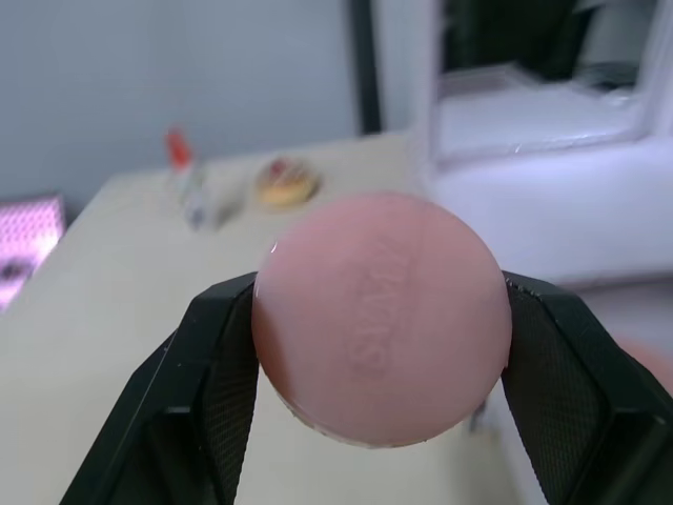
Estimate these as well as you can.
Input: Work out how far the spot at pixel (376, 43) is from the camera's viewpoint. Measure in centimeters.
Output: Roughly 73.9 cm from the viewpoint.
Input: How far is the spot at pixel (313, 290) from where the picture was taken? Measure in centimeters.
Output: Depth: 8.6 cm.
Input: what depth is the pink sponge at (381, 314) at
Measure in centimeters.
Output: I'd estimate 8.5 cm.
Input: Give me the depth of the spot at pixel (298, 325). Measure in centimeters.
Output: 8.4 cm.
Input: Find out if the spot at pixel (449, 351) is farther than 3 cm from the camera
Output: yep
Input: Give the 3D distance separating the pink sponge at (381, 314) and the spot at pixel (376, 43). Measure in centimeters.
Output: ~76.2 cm
